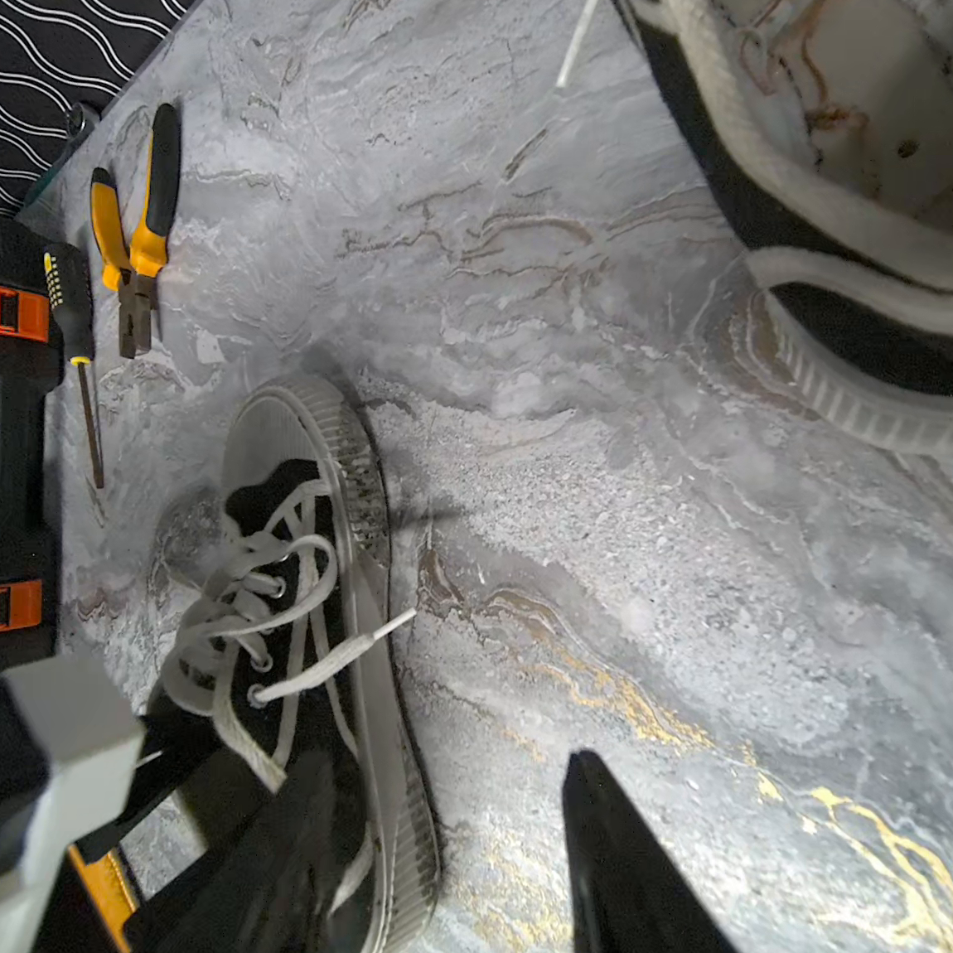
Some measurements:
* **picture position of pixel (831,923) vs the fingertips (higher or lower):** lower
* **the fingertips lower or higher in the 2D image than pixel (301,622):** lower
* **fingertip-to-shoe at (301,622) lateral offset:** 0.068 m to the left
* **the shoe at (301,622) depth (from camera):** 0.248 m
